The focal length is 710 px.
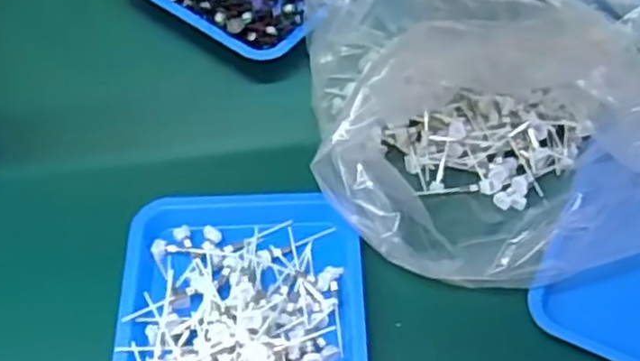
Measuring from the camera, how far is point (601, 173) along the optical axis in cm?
71.7

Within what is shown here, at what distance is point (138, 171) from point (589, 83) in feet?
1.649

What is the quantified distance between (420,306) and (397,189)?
0.117m

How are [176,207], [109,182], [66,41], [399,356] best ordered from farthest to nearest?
[66,41] → [109,182] → [176,207] → [399,356]

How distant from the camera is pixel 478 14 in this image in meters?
0.871

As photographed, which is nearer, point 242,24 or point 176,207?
point 176,207

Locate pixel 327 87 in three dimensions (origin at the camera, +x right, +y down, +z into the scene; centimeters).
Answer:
(1.0, -10.7, 83.3)

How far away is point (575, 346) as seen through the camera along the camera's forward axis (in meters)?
0.660

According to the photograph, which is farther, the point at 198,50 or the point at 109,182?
the point at 198,50

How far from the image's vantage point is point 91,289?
0.730 metres

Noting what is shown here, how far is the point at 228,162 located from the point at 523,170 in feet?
1.116

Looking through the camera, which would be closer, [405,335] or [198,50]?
[405,335]

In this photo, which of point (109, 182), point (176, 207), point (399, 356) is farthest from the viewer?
point (109, 182)

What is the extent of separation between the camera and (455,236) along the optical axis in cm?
72.7

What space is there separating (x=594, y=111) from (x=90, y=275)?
561 millimetres

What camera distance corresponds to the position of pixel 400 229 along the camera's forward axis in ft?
2.275

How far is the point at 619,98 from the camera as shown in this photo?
68.4cm

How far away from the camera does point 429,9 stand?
90.1cm

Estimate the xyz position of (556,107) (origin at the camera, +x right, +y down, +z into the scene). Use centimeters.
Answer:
(26.3, -8.0, 78.0)

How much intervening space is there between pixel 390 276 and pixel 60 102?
450 mm

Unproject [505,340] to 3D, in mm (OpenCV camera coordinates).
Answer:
(179, 155, 667)

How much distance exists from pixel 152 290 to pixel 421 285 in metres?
0.262

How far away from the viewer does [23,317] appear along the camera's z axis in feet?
2.296
